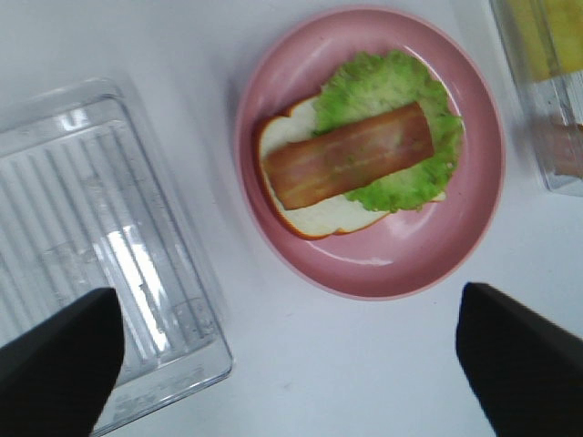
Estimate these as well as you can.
Prompt: For this image, is the spot at pixel (x=94, y=102) less than 100 millimetres away from the camera? (yes/no)
Response: no

Prompt: For this image, is the spot at pixel (x=143, y=169) less than 170 millimetres away from the camera? (yes/no)
Response: no

Prompt: For this image, is the spot at pixel (x=405, y=186) less than 700 millimetres away from the camera? (yes/no)
Response: yes

Prompt: For this image, is the spot at pixel (x=439, y=61) less than 710 millimetres away from the camera? (yes/no)
Response: yes

Prompt: For this image, is the spot at pixel (x=291, y=134) less than 450 millimetres away from the camera? (yes/no)
Response: yes

